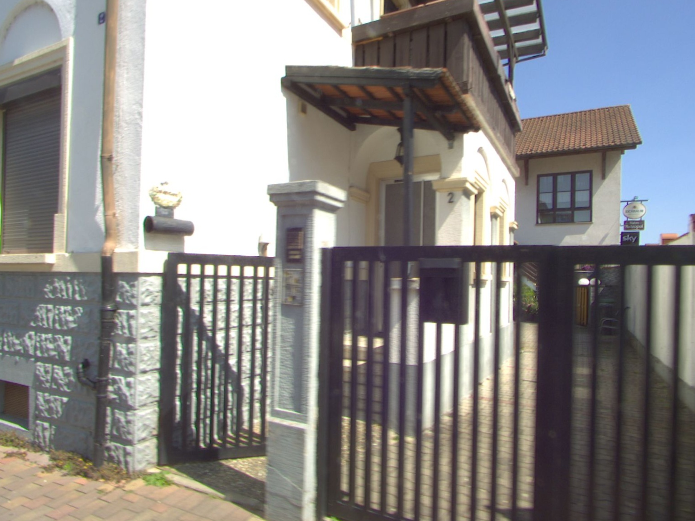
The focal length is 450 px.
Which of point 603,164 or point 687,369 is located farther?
point 603,164

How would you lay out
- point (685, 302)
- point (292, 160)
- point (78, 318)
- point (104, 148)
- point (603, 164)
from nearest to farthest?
1. point (685, 302)
2. point (104, 148)
3. point (78, 318)
4. point (292, 160)
5. point (603, 164)

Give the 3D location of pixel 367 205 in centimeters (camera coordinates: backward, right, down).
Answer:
(-652, 29, -76)

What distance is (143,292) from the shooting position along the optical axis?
10.4 feet

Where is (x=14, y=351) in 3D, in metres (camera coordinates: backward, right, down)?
(-3.83, -2.89, 0.76)

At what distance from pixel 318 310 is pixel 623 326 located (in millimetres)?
1480

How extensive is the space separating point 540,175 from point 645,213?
14.5ft

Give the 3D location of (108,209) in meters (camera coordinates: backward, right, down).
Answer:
(-3.27, -1.75, -0.36)

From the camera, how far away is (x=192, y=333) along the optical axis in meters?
3.48

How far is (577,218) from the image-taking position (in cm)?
1997

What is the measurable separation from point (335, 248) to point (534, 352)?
8.82 metres

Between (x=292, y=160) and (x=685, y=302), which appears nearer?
(x=685, y=302)

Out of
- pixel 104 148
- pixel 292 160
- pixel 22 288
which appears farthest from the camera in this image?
pixel 292 160

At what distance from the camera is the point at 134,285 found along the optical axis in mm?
3170

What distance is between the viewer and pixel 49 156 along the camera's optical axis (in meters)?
4.00

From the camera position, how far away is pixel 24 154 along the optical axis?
4.22 m

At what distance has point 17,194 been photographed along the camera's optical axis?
4250mm

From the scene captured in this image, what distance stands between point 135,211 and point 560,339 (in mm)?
12411

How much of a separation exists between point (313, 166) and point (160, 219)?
2.26 metres

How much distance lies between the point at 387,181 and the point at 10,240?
14.9ft

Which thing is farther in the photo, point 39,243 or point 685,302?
point 39,243

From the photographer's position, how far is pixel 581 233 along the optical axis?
63.9ft

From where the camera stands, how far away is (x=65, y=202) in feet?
12.0
